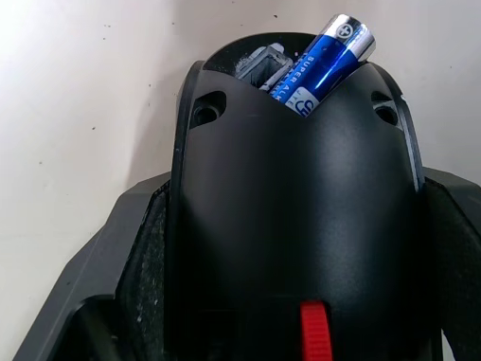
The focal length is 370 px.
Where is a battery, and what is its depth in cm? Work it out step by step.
Position in the image: (344, 44)
Edge pixels: (291, 107), (362, 23)
Apparent size = sqrt((362 - 291)^2 + (107 - 23)^2) = 110 px
Actual size ≈ 2.8 cm
Distance from the camera = focal length * actual size / apparent size = 370 * 2.8 / 110 = 9.4 cm
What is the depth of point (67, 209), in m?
0.105
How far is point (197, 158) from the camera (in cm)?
8.1
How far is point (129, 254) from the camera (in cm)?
6.2
